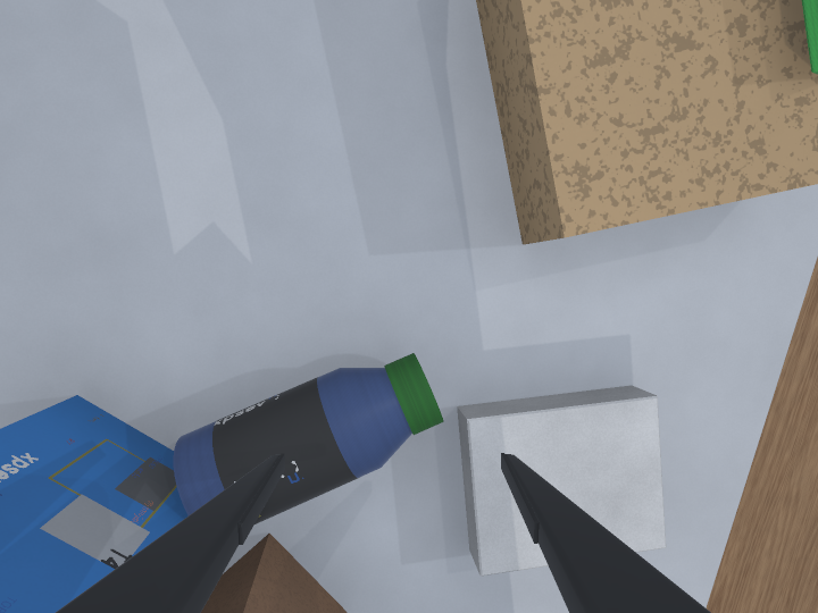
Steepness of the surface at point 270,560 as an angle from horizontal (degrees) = 90
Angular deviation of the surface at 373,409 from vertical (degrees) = 61
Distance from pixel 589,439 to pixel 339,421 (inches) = 4
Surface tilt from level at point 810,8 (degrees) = 55
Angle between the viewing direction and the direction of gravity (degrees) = 7
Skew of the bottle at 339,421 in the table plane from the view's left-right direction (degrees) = 23
